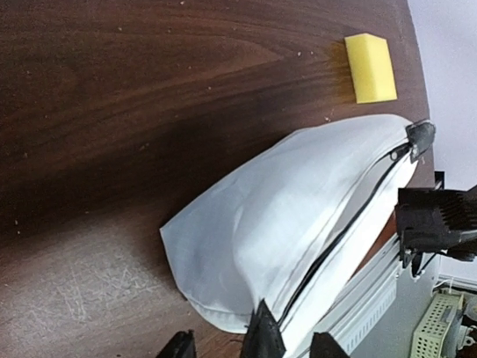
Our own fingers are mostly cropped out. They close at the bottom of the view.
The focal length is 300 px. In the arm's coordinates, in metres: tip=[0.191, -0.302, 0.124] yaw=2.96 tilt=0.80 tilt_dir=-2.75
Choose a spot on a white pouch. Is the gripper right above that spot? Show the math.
White pouch: pixel (284, 229)
Spot straight below the gripper: (245, 342)
Gap right in the image ~ 0.038 m
Gap up in the image ~ 0.035 m
Image right, in the arm's axes = (cos(yaw), sin(yaw)) = (cos(2.96), sin(2.96)) = (-0.984, 0.181)
Image up, in the arm's axes = (-sin(yaw), cos(yaw)) = (-0.181, -0.984)
Move = gap right * image right + gap up * image up = 0.038 * (-0.984, 0.181) + 0.035 * (-0.181, -0.984) = (-0.044, -0.028) m
Goal = tip + move = (0.191, -0.302) + (-0.044, -0.028) = (0.147, -0.330) m
Length of the move = sqrt((-0.044)**2 + (-0.028)**2) = 0.052 m
Lined up (within 0.02 m)? 0.052 >= 0.02, so no
